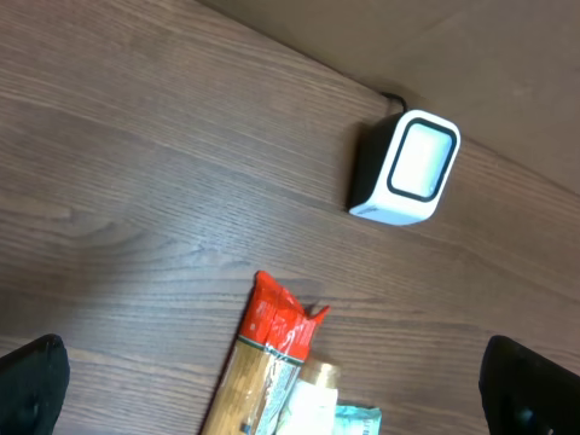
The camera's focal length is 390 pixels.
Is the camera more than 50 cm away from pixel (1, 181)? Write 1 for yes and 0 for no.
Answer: 0
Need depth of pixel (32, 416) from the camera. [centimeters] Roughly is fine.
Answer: Around 8 cm.
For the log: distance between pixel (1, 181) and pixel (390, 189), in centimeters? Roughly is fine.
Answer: Roughly 38 cm.
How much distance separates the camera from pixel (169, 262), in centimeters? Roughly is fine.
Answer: Roughly 40 cm from the viewpoint.
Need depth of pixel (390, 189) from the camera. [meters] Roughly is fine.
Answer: About 0.44 m.
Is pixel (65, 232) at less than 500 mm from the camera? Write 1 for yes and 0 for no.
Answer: 1
